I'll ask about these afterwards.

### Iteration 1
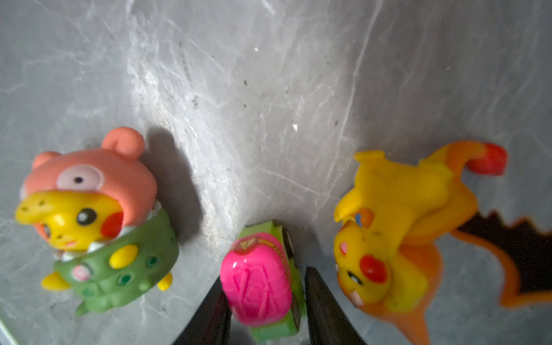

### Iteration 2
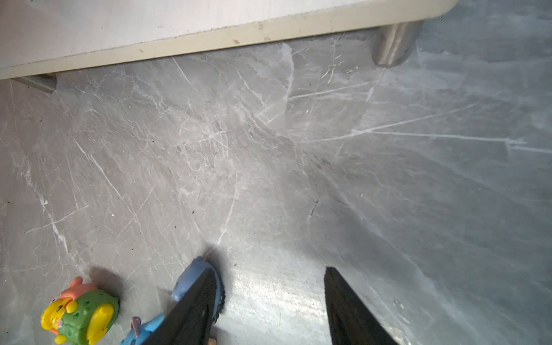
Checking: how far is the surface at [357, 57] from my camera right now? Around 15.9cm.
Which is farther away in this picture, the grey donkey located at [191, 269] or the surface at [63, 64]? The surface at [63, 64] is farther.
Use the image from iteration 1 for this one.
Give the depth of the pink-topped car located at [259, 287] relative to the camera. Looks like 7.1cm.
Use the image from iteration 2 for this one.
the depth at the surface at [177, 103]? It's roughly 21.5cm from the lens.
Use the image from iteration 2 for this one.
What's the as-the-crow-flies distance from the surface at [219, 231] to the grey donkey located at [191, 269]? Roughly 3.5cm in a straight line.
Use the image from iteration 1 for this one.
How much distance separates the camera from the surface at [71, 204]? It's roughly 6.4cm from the lens.
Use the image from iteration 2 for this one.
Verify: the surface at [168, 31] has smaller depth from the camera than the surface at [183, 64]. yes
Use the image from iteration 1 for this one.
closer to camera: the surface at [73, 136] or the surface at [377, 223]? Pretty sure it's the surface at [377, 223].
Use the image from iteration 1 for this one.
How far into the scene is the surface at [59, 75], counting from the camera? About 9.0cm.
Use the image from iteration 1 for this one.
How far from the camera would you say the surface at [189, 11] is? 8.4cm from the camera.
